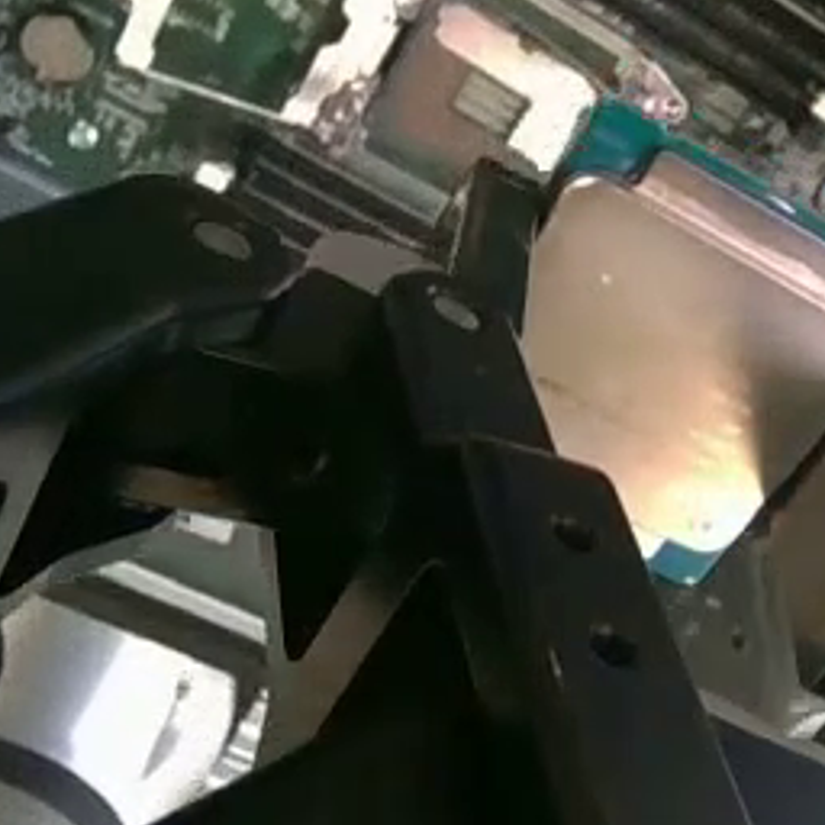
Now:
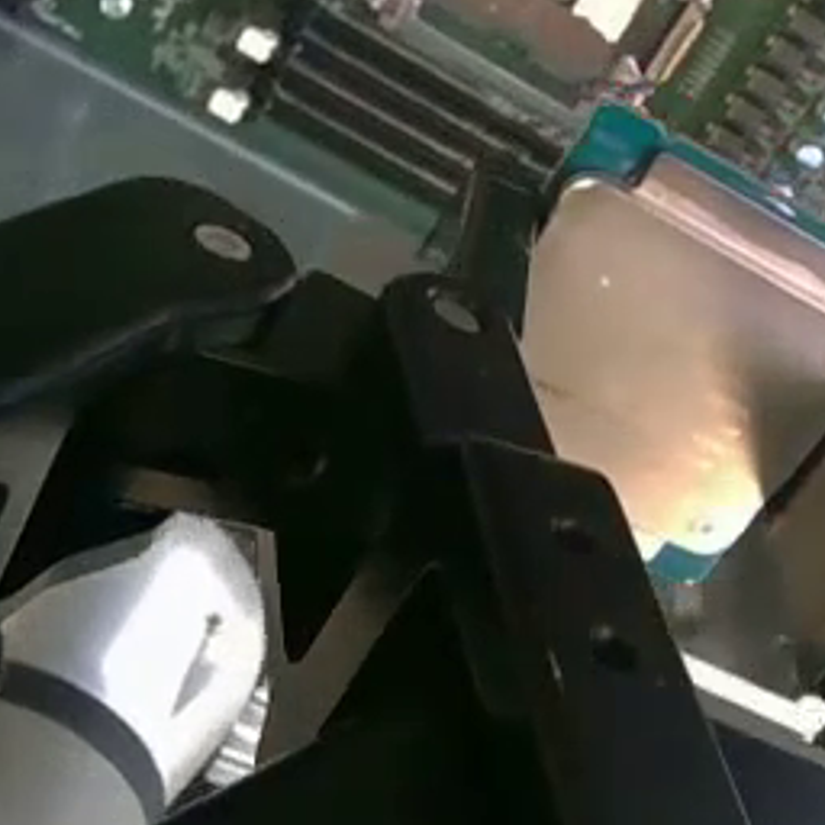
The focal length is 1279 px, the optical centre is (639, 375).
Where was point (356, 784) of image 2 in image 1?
on the gripper
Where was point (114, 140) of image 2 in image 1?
hidden
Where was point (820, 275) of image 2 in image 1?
moved
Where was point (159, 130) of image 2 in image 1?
hidden
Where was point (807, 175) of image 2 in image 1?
hidden
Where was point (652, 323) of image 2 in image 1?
moved
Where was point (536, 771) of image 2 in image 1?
on the gripper
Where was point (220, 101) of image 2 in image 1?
hidden
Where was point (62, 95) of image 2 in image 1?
hidden
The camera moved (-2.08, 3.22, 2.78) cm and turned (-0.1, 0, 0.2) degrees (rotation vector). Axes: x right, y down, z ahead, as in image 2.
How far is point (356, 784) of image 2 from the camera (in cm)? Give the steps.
Same point in image 1: it moves with the camera, so can't triangulate
Depth by eye ≈ 7.2 cm
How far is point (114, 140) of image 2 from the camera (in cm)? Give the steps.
Same point in image 1: hidden, so can't triangulate
Depth by eye ≈ 35.8 cm
